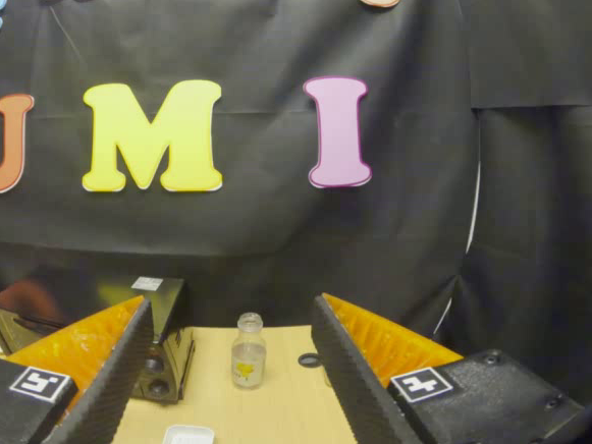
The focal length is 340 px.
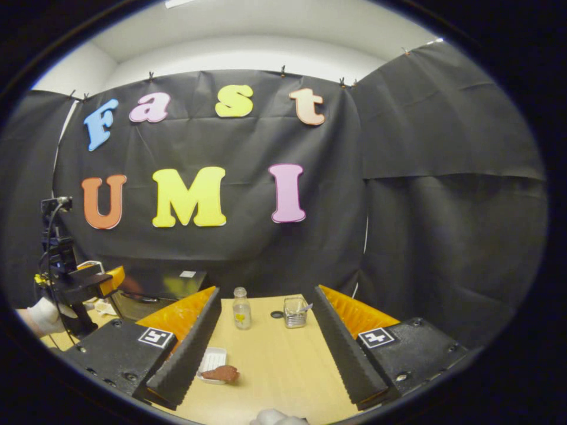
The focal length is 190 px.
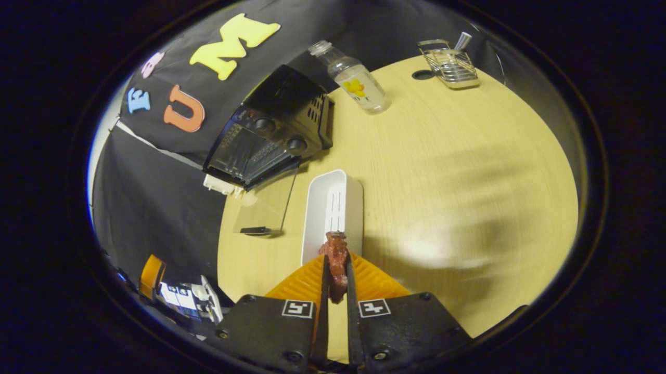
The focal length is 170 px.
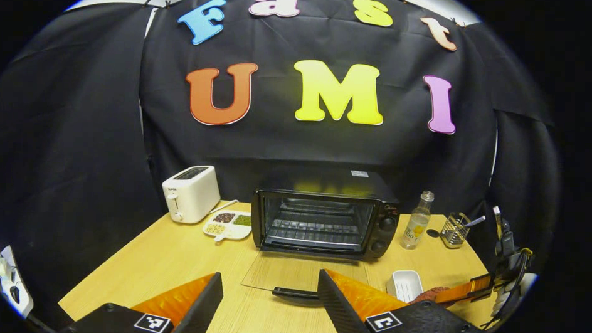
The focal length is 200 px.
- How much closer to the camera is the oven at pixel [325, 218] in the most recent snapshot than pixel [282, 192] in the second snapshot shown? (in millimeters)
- 336 millimeters.
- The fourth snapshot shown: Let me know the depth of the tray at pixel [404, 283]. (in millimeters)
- Around 325 millimeters.
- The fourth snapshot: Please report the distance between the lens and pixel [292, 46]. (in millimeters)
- Around 650 millimeters.
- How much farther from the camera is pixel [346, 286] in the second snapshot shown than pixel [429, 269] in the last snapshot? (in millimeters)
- 603 millimeters.
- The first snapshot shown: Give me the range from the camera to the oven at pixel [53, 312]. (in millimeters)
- Around 407 millimeters.
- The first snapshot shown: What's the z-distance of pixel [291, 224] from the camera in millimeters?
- Around 812 millimeters.
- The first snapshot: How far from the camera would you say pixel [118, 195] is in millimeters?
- Around 709 millimeters.
